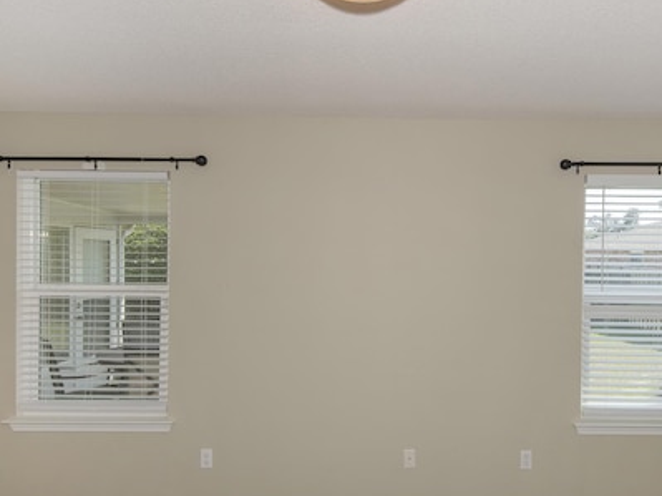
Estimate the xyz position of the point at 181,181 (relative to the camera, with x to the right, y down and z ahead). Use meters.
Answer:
(-0.93, -0.42, 3.33)

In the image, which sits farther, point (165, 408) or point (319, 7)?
point (165, 408)

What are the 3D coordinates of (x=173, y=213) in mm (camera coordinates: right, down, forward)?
(-978, -220, 3328)

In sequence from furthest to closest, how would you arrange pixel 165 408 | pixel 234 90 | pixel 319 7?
pixel 165 408 → pixel 234 90 → pixel 319 7

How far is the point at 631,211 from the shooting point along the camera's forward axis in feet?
9.66

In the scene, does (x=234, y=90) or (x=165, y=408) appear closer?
(x=234, y=90)

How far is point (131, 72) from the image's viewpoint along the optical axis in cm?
261

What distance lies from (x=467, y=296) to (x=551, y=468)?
124 cm

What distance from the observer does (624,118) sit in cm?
293

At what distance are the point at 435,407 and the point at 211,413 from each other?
144 cm

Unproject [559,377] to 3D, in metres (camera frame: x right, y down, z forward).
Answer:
(1.48, 0.84, 3.00)

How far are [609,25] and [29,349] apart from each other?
3.73 metres

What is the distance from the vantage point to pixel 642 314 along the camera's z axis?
115 inches

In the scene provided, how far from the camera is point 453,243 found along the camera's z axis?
311 centimetres

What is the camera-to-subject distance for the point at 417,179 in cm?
314

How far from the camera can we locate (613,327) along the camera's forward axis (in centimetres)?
298

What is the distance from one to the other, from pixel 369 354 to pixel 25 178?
2448 millimetres

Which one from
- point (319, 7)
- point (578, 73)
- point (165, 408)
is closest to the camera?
point (319, 7)

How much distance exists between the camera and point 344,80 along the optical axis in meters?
2.56

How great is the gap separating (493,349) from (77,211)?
282 cm

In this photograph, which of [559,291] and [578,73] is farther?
[559,291]

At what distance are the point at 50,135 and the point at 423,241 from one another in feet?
8.07

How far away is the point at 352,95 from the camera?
279 centimetres
